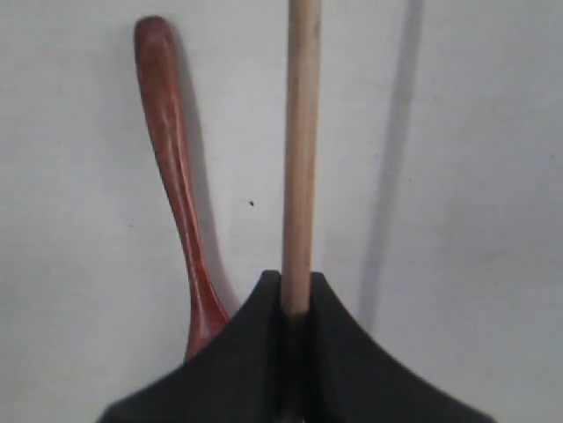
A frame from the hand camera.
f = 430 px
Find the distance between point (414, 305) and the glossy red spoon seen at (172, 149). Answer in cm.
~10.5cm.
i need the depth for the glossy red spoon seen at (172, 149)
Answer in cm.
~16.0cm.
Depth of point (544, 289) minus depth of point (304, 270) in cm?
~4.3cm.
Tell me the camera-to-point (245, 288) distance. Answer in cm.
~17.0cm.
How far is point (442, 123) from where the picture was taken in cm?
~14.9cm.
